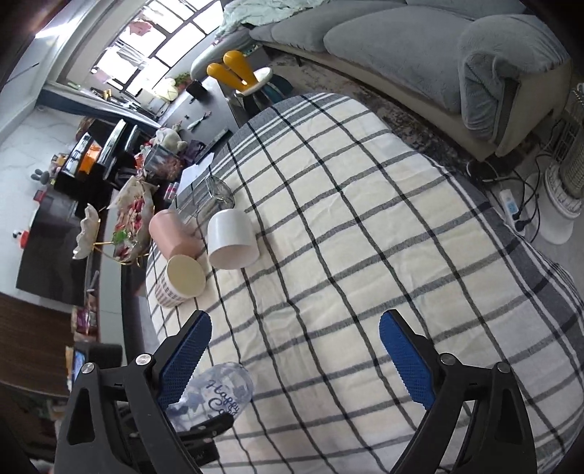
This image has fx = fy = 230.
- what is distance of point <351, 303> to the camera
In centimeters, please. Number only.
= 23.0
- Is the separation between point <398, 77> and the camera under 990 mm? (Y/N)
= Y.
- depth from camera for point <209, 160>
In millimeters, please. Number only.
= 624
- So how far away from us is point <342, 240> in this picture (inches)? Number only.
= 10.0
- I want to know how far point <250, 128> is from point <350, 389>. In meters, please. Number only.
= 0.474
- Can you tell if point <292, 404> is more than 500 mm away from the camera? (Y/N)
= N.
